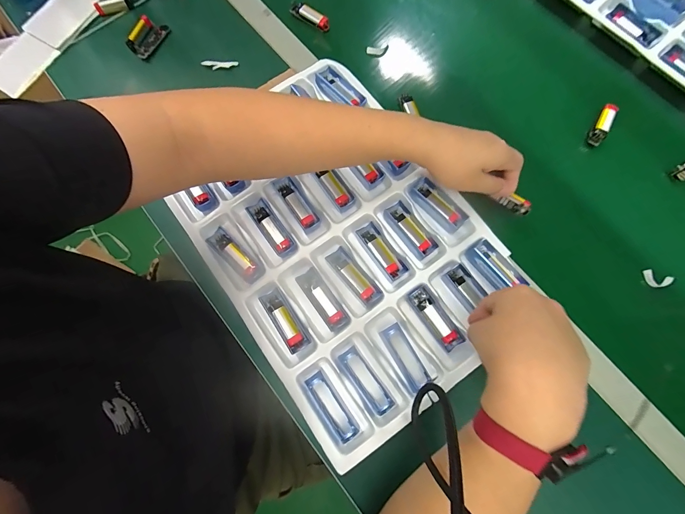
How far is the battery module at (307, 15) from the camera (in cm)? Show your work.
Endpoints: (291, 6), (329, 27)
Actual span ≈ 6.8 cm
Span in pixels = √((329 - 291)² + (27 - 6)²) = 43 px
Focal length ≈ 320 px
Distance = focal length × actual span / span in pixels = 320 × 6.8 / 43 = 50.6 cm
